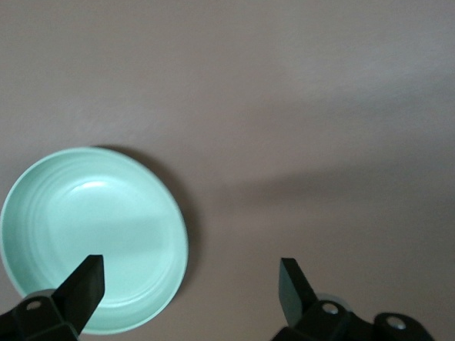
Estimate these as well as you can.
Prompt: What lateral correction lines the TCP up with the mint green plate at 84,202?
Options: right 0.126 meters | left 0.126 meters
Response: left 0.126 meters

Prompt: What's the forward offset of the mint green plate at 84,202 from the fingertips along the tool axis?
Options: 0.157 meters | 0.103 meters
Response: 0.157 meters

